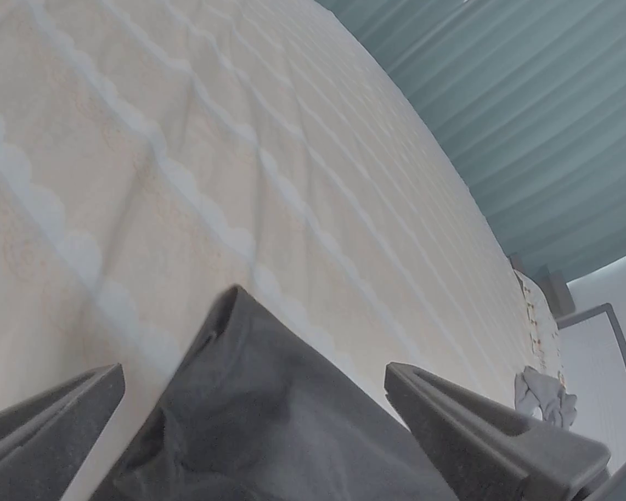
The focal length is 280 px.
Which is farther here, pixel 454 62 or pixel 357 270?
pixel 454 62

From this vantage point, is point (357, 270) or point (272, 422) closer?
point (272, 422)

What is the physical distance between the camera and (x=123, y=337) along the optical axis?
0.10m

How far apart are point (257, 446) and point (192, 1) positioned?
41.6 cm

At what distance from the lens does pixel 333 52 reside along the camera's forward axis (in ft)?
1.88

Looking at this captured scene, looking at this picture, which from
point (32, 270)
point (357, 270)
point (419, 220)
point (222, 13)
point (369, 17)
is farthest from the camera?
point (369, 17)

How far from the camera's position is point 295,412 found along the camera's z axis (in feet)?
0.46

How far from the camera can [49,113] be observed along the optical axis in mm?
99

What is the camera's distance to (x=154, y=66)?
0.17 m

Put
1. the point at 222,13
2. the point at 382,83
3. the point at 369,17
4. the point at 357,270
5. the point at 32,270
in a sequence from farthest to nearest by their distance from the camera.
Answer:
the point at 369,17 > the point at 382,83 > the point at 222,13 > the point at 357,270 > the point at 32,270

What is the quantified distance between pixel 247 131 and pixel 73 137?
0.433 ft

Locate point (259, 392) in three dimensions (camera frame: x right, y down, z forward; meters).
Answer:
(-0.023, 0.067, 0.125)

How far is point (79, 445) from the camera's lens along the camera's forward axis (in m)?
0.05

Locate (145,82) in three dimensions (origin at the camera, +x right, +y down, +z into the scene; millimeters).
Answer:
(-111, -117, 154)

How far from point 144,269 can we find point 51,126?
9.3 cm

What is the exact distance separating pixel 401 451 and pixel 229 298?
0.18 m

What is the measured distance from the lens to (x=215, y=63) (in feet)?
0.73

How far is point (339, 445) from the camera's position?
15.2cm

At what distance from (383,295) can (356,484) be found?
160 mm

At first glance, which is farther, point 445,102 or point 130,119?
point 445,102

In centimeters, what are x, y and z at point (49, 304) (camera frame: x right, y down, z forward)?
(-10.1, 2.3, 8.1)

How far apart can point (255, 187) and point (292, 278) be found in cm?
6.8

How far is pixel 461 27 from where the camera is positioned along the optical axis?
1.06 metres
